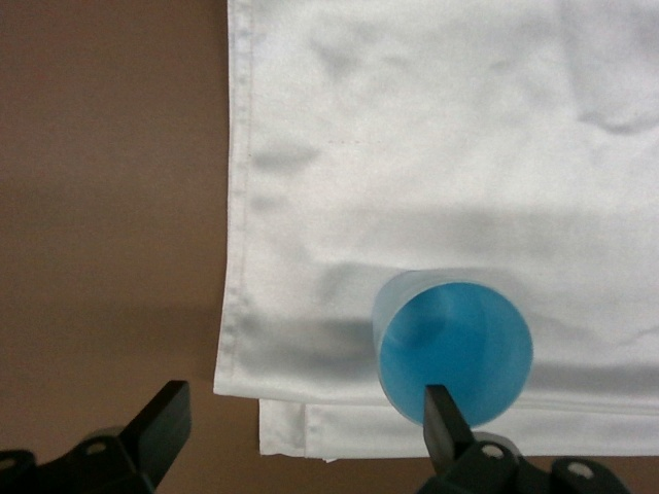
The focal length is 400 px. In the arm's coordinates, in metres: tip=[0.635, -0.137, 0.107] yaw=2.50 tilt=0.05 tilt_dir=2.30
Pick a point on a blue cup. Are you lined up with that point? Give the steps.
Blue cup: pixel (456, 334)
Going straight down, the gripper lands at: (309, 330)
Offset right in the picture ≈ 0.098 m
Offset up in the picture ≈ -0.006 m
Picture right, in the arm's axes = (cos(yaw), sin(yaw)) = (cos(2.50), sin(2.50)) = (-0.801, 0.598)
Picture up, in the arm's axes = (-sin(yaw), cos(yaw)) = (-0.598, -0.801)
Move = offset right · picture right + offset up · picture up = 0.098 · (-0.801, 0.598) + (-0.006) · (-0.598, -0.801) = (-0.075, 0.063) m
Target = tip + move = (0.635, -0.137) + (-0.075, 0.063) = (0.560, -0.074) m
Length of the move = √((-0.075)² + 0.063²) = 0.098 m
Lined up (within 0.02 m)? 0.098 ≥ 0.02, so no
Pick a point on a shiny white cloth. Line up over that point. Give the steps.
Shiny white cloth: pixel (472, 139)
Going straight down, the gripper lands at: (309, 330)
Offset right in the picture ≈ 0.109 m
Offset up in the picture ≈ 0.123 m
Picture right, in the arm's axes = (cos(yaw), sin(yaw)) = (cos(2.50), sin(2.50)) = (-0.801, 0.598)
Picture up, in the arm's axes = (-sin(yaw), cos(yaw)) = (-0.598, -0.801)
Move = offset right · picture right + offset up · picture up = 0.109 · (-0.801, 0.598) + 0.123 · (-0.598, -0.801) = (-0.161, -0.033) m
Target = tip + move = (0.635, -0.137) + (-0.161, -0.033) = (0.474, -0.170) m
Length of the move = √((-0.161)² + (-0.033)²) = 0.164 m
Lined up before moving (within 0.02 m)? 0.164 ≥ 0.02, so no
